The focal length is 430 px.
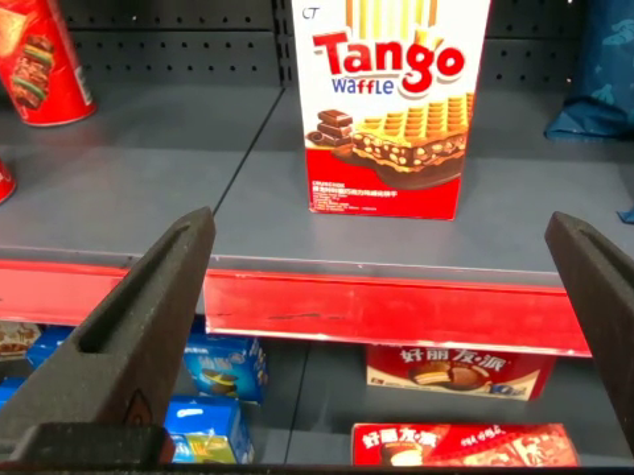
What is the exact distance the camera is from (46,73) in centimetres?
41.2

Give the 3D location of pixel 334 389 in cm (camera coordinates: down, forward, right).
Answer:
(23.3, 66.0, 2.9)

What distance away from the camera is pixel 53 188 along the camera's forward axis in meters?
0.356

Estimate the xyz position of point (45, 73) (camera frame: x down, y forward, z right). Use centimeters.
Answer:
(-15.0, 41.1, -24.6)

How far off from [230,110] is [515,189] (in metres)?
0.297

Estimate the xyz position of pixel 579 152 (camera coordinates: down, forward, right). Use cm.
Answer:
(-7.4, 35.3, 22.8)

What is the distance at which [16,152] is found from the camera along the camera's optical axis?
40.7 centimetres

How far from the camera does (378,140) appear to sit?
0.279 metres

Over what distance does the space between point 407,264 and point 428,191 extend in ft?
0.212

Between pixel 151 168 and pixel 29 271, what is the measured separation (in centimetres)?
12.7

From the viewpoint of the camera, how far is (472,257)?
0.262 metres

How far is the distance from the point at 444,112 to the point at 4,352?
0.777 meters

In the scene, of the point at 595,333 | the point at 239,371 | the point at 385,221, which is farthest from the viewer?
the point at 239,371

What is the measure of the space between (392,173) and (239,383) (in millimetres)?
431

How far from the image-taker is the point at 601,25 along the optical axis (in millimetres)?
340

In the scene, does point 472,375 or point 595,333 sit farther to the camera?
point 472,375

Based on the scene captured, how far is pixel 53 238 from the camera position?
304 millimetres

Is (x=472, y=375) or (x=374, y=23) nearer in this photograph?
(x=374, y=23)

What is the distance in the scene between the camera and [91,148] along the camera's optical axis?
1.330 ft

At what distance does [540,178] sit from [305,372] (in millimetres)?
483

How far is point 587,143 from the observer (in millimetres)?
367

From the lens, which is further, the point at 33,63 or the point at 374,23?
the point at 33,63

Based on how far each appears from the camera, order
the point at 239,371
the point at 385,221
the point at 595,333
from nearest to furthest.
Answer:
the point at 595,333 < the point at 385,221 < the point at 239,371
